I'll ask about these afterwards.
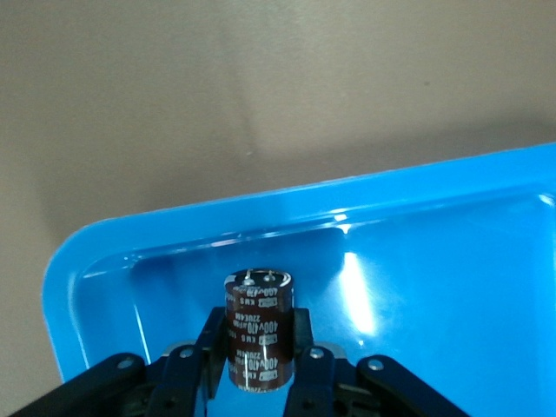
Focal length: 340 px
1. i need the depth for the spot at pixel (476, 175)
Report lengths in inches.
5.2
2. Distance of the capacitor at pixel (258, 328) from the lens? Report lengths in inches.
5.2
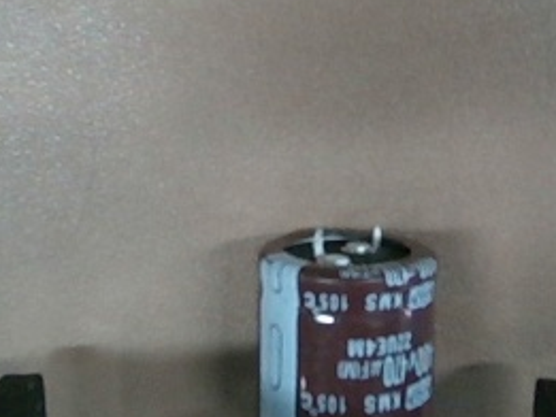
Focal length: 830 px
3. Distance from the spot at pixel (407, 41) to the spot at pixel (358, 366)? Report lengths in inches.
2.3
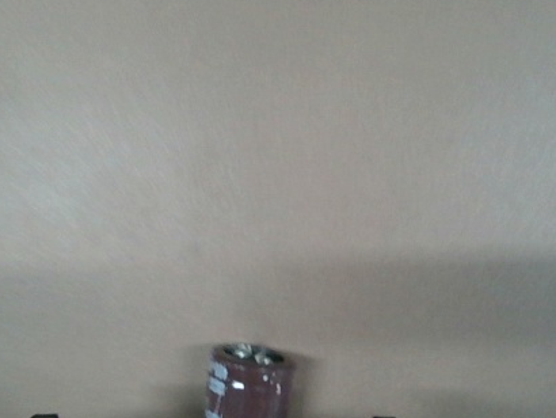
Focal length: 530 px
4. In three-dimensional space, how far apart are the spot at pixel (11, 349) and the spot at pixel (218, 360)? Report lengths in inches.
3.5
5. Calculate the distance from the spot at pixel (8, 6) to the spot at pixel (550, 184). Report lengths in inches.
8.4
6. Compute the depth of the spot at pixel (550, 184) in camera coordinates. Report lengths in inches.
7.6
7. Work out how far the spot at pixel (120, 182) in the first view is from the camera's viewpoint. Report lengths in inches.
6.4
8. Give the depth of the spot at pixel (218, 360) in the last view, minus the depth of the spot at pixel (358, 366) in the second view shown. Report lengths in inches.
1.6
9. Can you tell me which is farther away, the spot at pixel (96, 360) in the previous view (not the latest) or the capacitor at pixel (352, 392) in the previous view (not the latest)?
spot at pixel (96, 360) in the previous view (not the latest)
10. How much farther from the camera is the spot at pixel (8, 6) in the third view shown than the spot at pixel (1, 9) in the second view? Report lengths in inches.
2.0
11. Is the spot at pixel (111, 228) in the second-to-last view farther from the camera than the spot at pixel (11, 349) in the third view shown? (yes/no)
No
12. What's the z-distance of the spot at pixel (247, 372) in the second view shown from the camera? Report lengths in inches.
6.5
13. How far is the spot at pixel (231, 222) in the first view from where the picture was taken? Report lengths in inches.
5.3
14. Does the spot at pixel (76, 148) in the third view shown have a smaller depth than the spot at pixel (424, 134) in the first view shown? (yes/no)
No
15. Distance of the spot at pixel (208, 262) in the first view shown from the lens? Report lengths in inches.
6.5
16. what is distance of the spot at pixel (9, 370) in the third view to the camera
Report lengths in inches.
7.8
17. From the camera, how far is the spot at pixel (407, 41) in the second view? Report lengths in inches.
5.9
